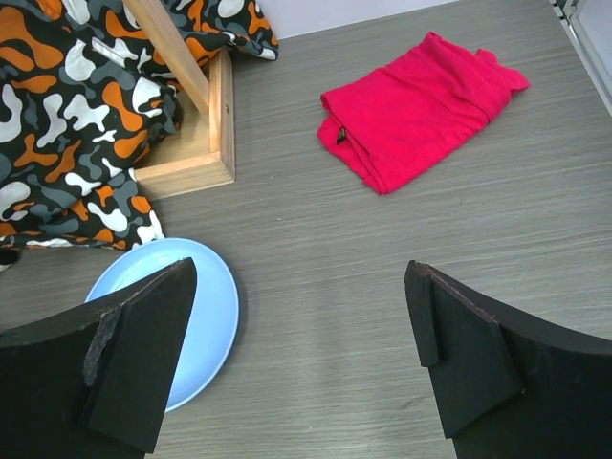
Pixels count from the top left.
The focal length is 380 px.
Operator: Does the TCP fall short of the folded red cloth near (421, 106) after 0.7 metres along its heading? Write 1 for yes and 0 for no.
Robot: 0
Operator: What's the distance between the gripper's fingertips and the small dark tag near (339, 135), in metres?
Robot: 0.364 metres
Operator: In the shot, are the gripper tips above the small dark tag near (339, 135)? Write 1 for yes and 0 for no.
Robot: 0
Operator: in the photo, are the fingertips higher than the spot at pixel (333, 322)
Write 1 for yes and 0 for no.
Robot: 1
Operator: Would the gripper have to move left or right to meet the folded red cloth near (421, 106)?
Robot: right
